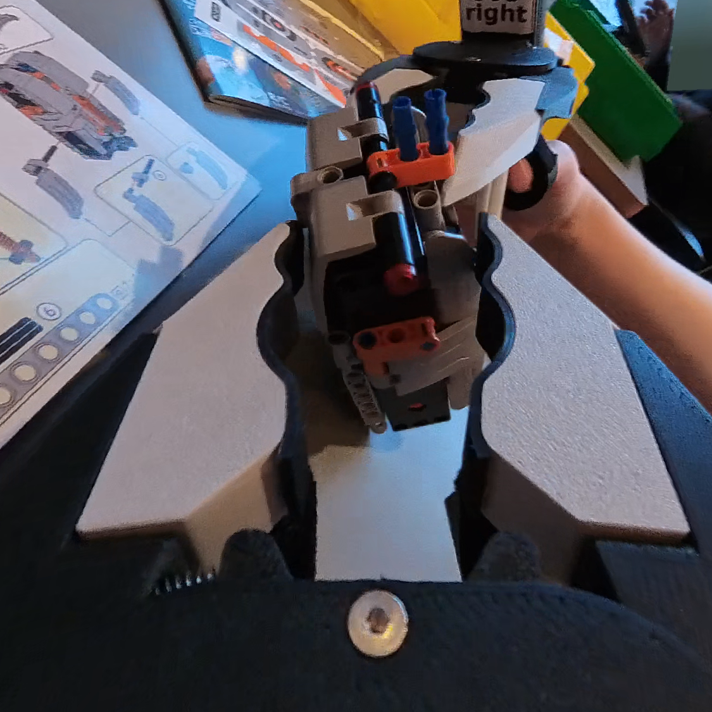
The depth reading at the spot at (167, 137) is 8.6 in.
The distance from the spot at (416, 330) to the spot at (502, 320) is 1.4 in.
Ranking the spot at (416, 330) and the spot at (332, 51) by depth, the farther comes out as the spot at (332, 51).
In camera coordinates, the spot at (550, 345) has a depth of 3.4 in.
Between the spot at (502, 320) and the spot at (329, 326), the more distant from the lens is the spot at (329, 326).
